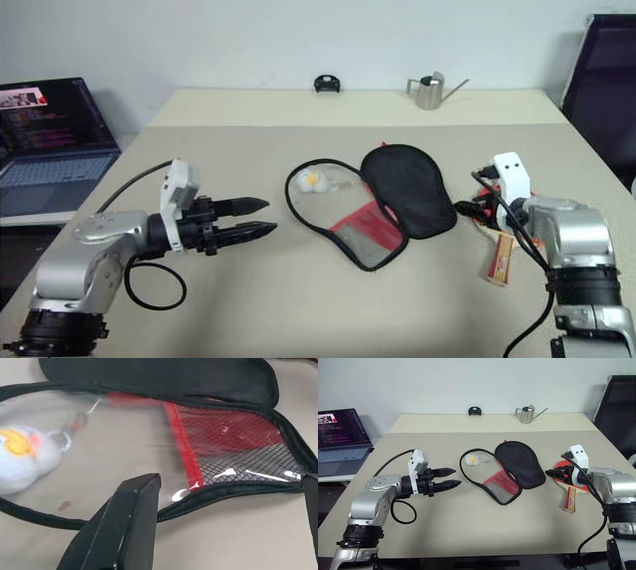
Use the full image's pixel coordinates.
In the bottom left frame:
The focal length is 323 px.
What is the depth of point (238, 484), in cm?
24.6
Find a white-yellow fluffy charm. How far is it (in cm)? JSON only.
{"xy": [2, 448], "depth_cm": 20.5}
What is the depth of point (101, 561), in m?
0.061
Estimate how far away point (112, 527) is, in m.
0.067
